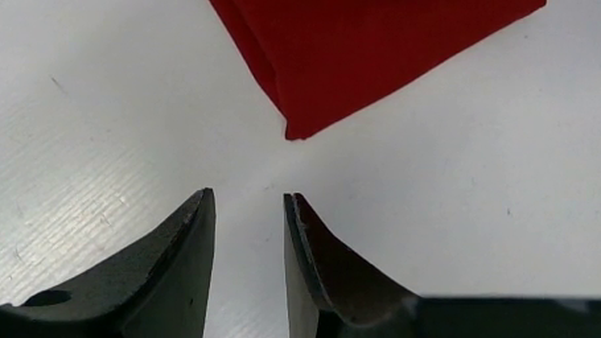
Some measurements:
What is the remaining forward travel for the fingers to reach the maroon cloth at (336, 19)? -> 20.9 centimetres or so.
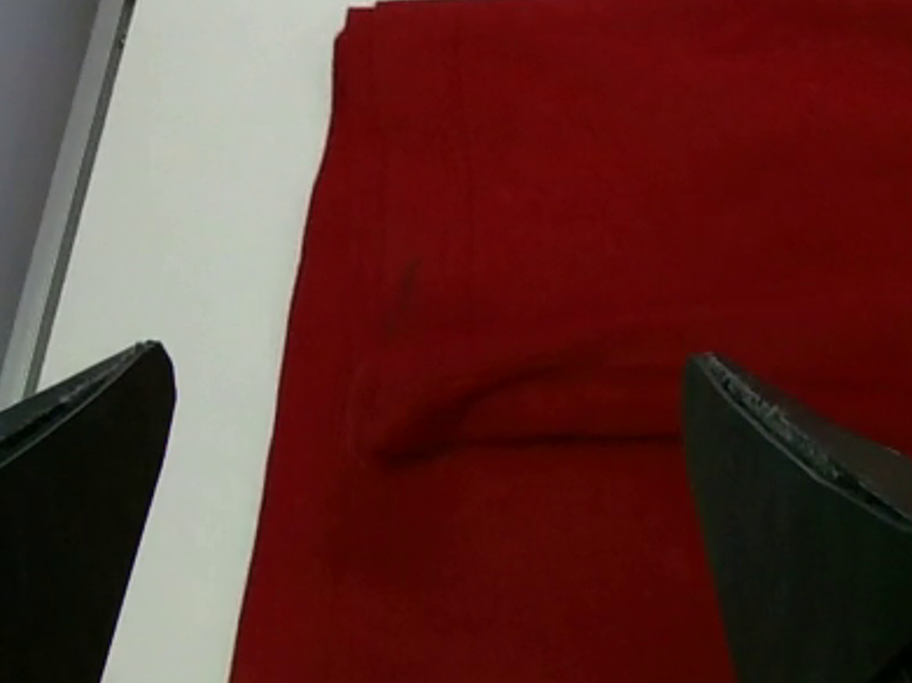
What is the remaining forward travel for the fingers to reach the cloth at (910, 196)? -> 8.1 centimetres or so.
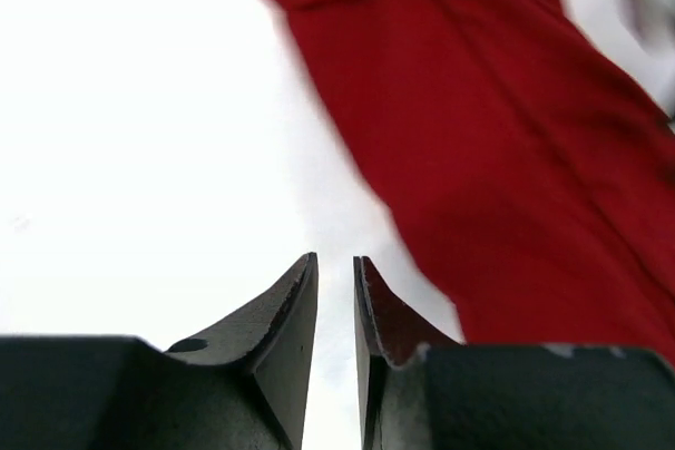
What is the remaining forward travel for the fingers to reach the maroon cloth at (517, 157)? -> 16.5 centimetres or so.
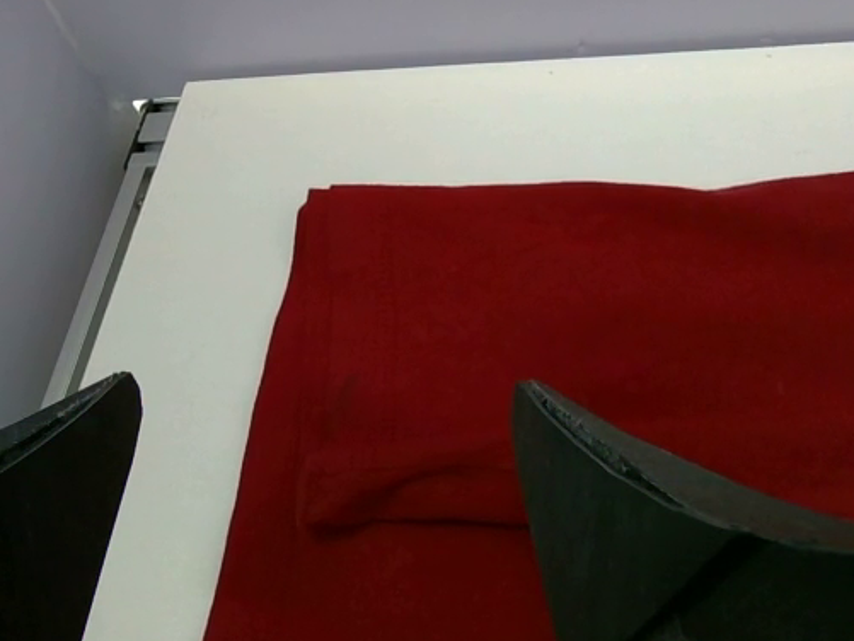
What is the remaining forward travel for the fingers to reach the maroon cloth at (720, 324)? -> 6.3 centimetres or so.
